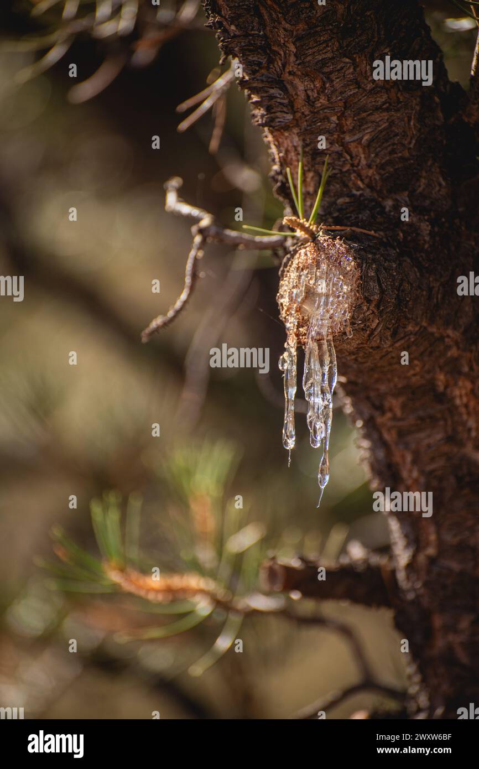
the hanging sap droplet at (288,395) depth value (inches): 10.8
approx. length of the hanging sap droplet at (288,395) (inches): 1.4
depth of the resin drip at (315,331) (inches): 10.0
longest side of the resin drip at (315,331) (inches): 3.0
length of the green pine needle at (168,627) (inches): 1.7
deeper of the thin bare twig at (197,250) and the green pine needle at (168,627): green pine needle
